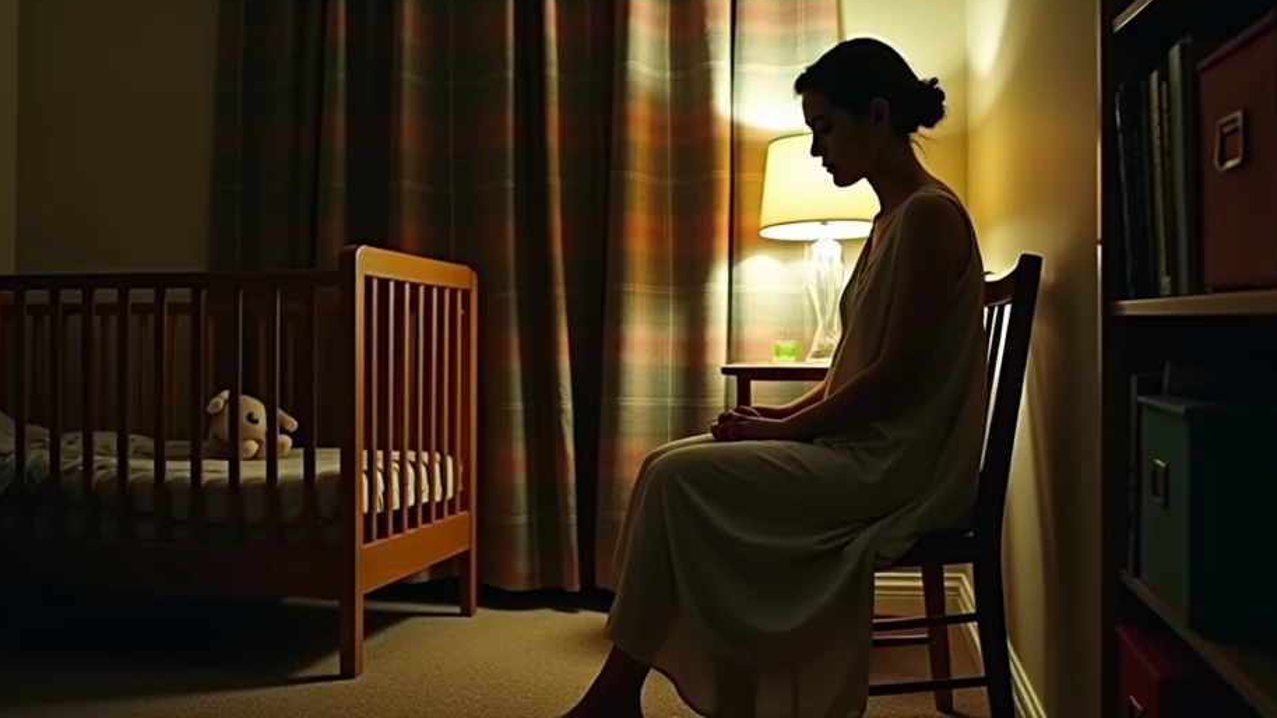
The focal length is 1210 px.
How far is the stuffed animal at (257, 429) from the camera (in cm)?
281.1
